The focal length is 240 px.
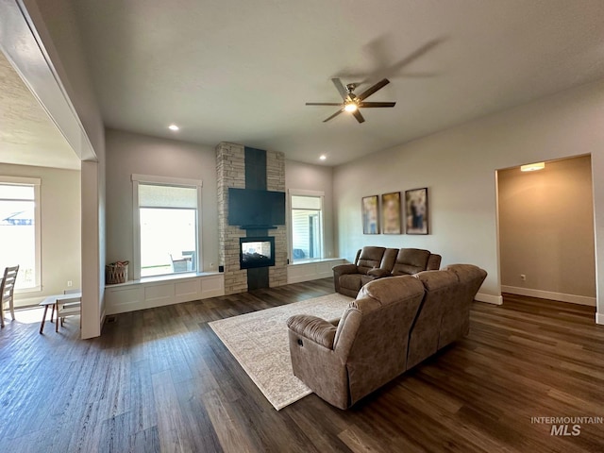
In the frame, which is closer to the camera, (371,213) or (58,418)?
(58,418)

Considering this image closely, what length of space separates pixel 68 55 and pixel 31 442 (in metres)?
2.99

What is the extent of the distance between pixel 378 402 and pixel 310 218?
5887 millimetres

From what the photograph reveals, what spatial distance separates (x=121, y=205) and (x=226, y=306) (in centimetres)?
290

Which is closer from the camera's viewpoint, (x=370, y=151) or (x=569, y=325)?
(x=569, y=325)

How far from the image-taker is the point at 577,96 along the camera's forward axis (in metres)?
3.58

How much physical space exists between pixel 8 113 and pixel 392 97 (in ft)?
17.7

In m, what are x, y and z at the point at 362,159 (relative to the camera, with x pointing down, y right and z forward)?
(-1.96, 1.79, 7.04)

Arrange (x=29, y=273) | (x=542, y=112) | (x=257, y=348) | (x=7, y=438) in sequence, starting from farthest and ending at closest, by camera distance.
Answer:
(x=29, y=273) → (x=542, y=112) → (x=257, y=348) → (x=7, y=438)

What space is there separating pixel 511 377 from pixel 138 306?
5545 millimetres

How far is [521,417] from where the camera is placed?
1794 millimetres

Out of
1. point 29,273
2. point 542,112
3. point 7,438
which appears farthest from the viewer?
point 29,273

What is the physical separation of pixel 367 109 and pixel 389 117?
0.55 meters

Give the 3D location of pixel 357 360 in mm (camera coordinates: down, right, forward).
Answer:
(1027, 422, 1828)

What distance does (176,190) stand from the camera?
17.6 feet

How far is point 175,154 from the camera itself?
5.30 metres

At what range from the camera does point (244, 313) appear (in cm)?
419

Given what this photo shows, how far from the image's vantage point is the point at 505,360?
2.54 metres

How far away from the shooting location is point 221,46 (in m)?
2.65

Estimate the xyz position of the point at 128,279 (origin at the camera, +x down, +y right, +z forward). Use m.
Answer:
(1.04, -3.39, 4.68)

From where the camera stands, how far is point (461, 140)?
4.88 meters

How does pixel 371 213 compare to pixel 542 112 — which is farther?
pixel 371 213

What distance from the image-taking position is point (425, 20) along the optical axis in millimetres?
2350
